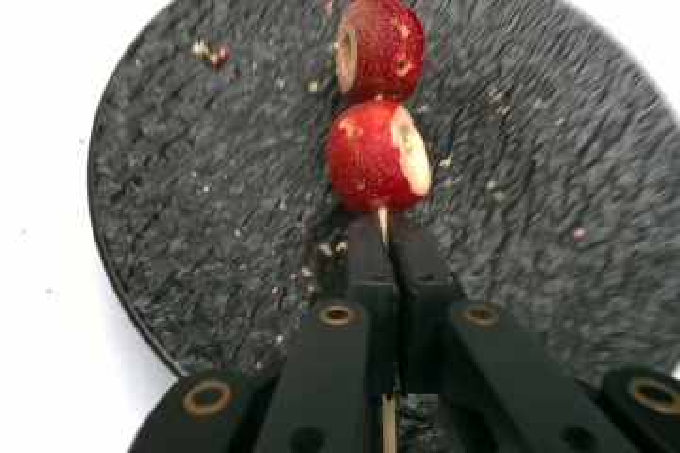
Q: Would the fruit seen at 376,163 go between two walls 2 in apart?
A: Yes.
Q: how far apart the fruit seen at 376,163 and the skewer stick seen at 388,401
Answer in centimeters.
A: Approximately 5.4 cm.
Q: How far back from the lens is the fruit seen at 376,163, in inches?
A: Approximately 3.9 in.
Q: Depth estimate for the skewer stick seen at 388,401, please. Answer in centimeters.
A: Approximately 8.6 cm.
